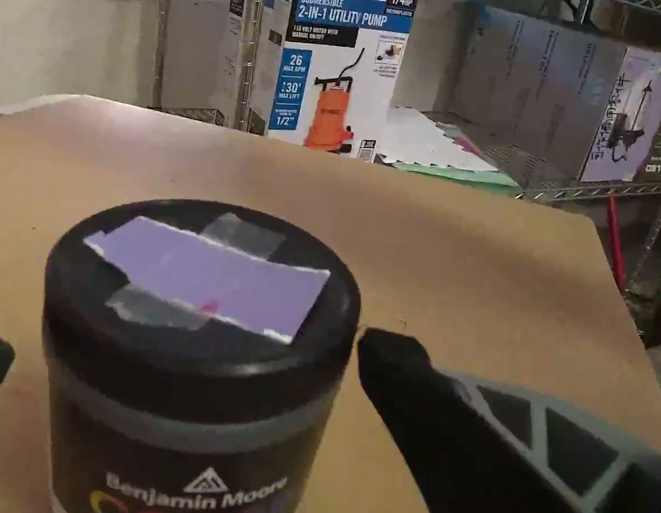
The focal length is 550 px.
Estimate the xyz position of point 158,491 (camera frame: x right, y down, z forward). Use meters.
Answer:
(-0.033, 0.048, 0.106)

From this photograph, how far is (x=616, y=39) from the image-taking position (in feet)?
3.618

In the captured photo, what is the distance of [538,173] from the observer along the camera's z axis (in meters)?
1.257

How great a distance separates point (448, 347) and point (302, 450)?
0.153 m

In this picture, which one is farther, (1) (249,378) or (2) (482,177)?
(2) (482,177)

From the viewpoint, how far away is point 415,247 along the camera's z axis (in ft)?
1.124

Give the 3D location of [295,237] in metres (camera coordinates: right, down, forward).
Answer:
(-0.008, -0.005, 0.142)

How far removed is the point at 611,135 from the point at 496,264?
0.983 m

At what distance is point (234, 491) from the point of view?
111mm

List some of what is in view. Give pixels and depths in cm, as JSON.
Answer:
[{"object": "jar", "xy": [194, 429], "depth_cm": 9.9}, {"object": "lavender swatch", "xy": [208, 285], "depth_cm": 11.4}]

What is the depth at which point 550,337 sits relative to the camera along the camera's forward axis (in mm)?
288

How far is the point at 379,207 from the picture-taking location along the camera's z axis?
38.4 centimetres

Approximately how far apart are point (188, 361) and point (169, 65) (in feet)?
3.593

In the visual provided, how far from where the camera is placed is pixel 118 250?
4.59 inches

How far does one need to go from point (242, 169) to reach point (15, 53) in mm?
809

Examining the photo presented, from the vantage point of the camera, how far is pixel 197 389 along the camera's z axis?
95 mm

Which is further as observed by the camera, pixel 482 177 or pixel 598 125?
pixel 598 125

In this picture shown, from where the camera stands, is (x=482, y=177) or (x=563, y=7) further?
(x=563, y=7)
